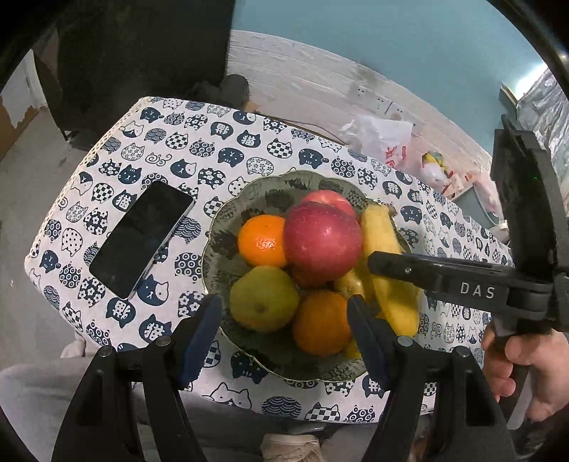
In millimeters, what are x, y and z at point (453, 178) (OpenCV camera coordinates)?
(787, -286, 754)

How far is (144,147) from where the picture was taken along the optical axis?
0.932ft

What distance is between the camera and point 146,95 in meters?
0.391

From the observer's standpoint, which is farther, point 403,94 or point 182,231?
point 403,94

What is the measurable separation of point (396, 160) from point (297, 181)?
25.80 inches

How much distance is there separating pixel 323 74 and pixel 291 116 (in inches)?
9.83

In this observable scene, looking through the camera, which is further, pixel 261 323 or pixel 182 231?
pixel 182 231

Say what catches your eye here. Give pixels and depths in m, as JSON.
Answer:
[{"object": "held banana", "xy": [396, 296], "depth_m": 0.160}, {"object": "white plastic bag", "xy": [381, 139], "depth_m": 0.653}, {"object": "cat-print tablecloth", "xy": [199, 149], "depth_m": 0.310}, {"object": "black phone", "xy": [142, 238], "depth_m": 0.227}, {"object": "bowl", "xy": [228, 217], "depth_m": 0.245}]

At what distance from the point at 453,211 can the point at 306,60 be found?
0.703m

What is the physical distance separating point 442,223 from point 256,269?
381 millimetres

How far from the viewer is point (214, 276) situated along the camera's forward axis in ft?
0.698

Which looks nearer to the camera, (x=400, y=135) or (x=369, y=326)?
(x=369, y=326)

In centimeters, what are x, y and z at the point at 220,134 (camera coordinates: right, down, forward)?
(-10.3, -17.5, 32.1)

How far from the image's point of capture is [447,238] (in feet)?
1.129

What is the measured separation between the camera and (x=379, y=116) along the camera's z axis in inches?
28.23

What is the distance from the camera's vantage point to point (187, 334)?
77 millimetres

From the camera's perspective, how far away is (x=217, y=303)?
0.344 feet

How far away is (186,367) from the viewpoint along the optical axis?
0.065m
